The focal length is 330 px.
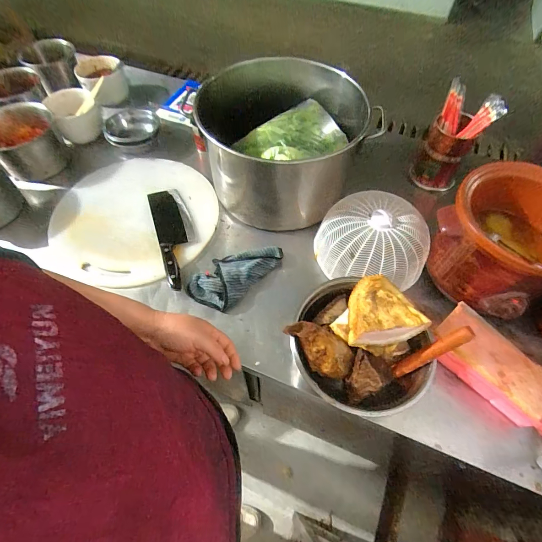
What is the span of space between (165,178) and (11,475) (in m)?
0.808

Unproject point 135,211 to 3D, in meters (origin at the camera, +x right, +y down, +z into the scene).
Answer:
(-0.338, -0.148, 0.816)

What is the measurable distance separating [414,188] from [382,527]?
115.5 centimetres

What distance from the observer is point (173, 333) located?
1.397ft

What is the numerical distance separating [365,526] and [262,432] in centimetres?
46.9

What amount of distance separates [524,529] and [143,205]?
1.245m

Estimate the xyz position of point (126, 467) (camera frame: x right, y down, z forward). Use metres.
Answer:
(-0.079, 0.107, 0.178)

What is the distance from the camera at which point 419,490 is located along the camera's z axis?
1.109 m

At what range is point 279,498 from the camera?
46.37 inches

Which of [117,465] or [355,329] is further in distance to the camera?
[355,329]

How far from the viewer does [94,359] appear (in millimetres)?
200

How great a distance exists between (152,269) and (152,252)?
0.052m

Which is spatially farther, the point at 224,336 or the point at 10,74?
the point at 10,74

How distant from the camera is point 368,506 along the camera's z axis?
116.8 cm

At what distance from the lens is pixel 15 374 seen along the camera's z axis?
0.166 m

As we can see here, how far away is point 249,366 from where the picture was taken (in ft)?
2.019

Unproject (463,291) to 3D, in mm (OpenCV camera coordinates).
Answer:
(360, 38, 615)

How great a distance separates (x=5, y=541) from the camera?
12.6 centimetres

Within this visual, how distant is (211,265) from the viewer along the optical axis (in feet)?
2.383

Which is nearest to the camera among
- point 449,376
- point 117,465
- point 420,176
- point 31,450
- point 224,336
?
point 31,450

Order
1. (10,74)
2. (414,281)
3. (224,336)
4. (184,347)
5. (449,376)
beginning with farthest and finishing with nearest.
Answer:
(10,74), (414,281), (449,376), (224,336), (184,347)

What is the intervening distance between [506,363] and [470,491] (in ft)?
2.424

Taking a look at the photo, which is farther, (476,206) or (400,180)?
(400,180)
